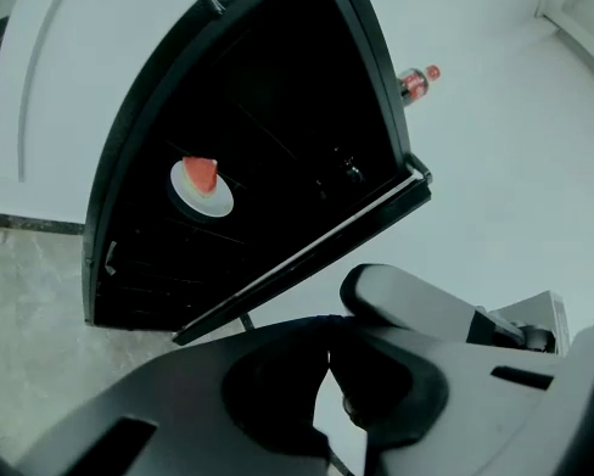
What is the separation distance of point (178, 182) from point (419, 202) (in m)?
0.466

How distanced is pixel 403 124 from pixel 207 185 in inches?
14.72

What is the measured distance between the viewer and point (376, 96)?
16.4 cm

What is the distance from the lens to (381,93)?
0.523ft

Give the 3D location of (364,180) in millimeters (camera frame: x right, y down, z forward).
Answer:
(131, -113, 334)

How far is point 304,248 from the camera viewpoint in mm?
431

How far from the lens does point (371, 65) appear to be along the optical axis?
130mm

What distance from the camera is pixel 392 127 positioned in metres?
0.205

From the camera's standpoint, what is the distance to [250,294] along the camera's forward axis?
52.1cm

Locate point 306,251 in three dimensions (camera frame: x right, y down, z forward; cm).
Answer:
(2.1, 3.1, 42.9)

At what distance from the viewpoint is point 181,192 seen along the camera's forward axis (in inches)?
12.94

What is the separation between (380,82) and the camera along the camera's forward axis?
0.147 metres

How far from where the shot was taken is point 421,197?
287mm

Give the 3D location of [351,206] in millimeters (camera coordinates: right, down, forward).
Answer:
(111, -65, 363)
